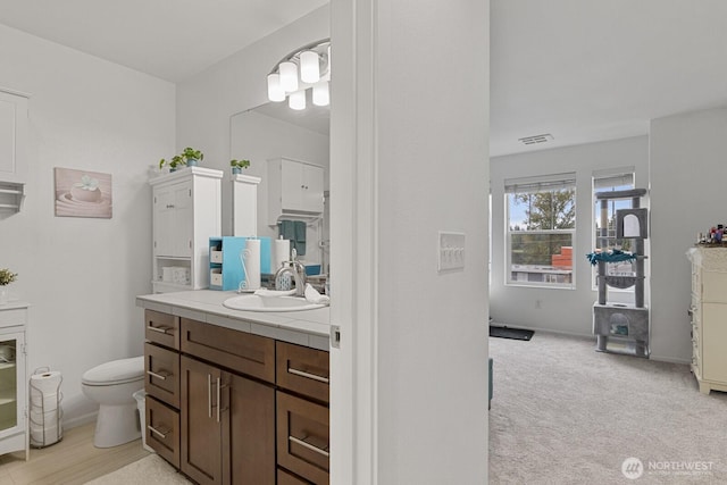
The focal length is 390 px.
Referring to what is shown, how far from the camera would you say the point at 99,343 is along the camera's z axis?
2.88 m

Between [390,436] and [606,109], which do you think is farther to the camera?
[606,109]

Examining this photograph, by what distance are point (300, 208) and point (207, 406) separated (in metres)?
1.19

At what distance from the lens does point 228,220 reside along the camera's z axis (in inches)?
110

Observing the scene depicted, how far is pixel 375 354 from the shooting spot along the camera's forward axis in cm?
90

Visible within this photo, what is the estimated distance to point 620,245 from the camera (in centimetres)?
452

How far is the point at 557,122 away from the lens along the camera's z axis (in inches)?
160

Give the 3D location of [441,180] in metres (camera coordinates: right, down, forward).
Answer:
(0.24, -0.19, 1.19)

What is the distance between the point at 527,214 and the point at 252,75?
4240 millimetres

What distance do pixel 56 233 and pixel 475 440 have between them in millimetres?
2931

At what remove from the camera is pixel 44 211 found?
8.59ft

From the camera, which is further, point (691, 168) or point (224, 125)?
point (691, 168)

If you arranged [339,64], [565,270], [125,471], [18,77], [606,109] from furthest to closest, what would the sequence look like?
1. [565,270]
2. [606,109]
3. [18,77]
4. [125,471]
5. [339,64]

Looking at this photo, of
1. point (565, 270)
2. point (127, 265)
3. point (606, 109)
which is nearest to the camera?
point (127, 265)

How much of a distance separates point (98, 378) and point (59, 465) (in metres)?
0.49

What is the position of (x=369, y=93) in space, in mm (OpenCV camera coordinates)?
(15, -348, 905)

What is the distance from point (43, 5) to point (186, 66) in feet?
2.93

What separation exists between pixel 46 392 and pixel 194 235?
1.29m

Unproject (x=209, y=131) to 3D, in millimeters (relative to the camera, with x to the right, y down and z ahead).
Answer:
(-1199, -867, 3014)

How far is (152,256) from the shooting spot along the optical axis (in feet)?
10.3

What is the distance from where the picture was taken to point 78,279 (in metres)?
2.78

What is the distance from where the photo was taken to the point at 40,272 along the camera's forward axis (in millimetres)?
2596

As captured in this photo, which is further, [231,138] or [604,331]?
[604,331]
